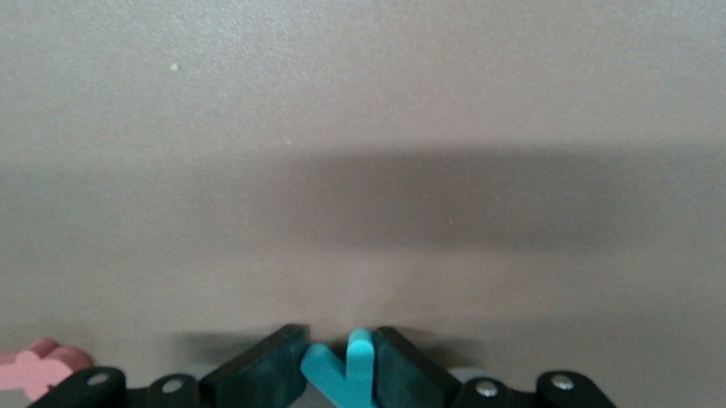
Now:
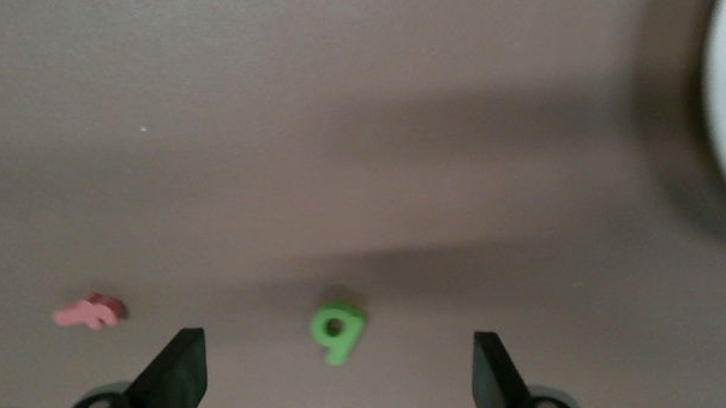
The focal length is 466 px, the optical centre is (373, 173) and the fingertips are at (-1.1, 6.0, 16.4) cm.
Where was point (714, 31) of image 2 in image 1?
out of view
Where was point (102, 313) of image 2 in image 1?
[55, 375]
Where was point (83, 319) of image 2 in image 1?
[21, 384]
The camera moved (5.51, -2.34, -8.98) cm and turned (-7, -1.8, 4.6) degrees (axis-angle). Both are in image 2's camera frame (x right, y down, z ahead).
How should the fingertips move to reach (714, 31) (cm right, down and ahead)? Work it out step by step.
In image 1: out of view, so can't triangulate
Estimated depth ≈ 17.2 cm
Right of the camera = (x - centre x) × depth / focal length = (714 - 373) × 17.2 / 466 = 12.6 cm
Down from the camera = (y - centre y) × depth / focal length = (31 - 173) × 17.2 / 466 = -5.2 cm
From the fingertips = (right, down, depth) - fingertips = (12.6, -5.2, 17.2) - (-1.1, 6.0, 16.4) = (13.7, -11.2, 0.8) cm
Between the fingers? no
